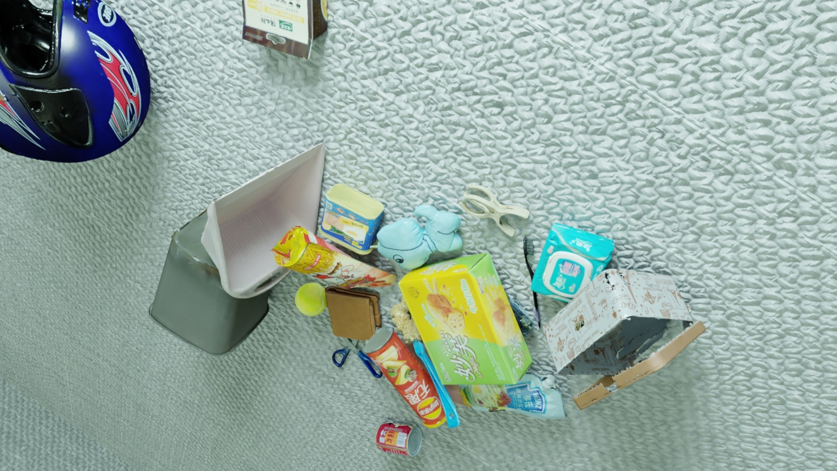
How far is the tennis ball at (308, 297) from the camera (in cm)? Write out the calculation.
Endpoints: (311, 282), (311, 316)
Physical size ~ 6.8 cm
Size in the image = 316 - 282 = 34 px
Focal length ~ 600 px
Distance from the camera = focal length * physical size / size in the image = 600 * 6.8 / 34 = 120.0 cm
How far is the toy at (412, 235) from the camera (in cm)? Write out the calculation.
Endpoints: (379, 253), (460, 218)
Physical size ~ 14.4 cm
Size in the image = sqrt((460 - 379)**2 + (253 - 218)**2) = 88 px
Distance from the camera = focal length * physical size / size in the image = 600 * 14.4 / 88 = 98.2 cm
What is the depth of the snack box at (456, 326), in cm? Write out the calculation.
Endpoints: (439, 261), (493, 384)
Physical size ~ 22.4 cm
Size in the image = sqrt((493 - 439)**2 + (384 - 261)**2) = 134 px
Distance from the camera = focal length * physical size / size in the image = 600 * 22.4 / 134 = 100.3 cm
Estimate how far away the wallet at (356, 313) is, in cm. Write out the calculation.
Endpoints: (329, 313), (381, 313)
Physical size ~ 10.3 cm
Size in the image = 381 - 329 = 52 px
Distance from the camera = focal length * physical size / size in the image = 600 * 10.3 / 52 = 118.8 cm
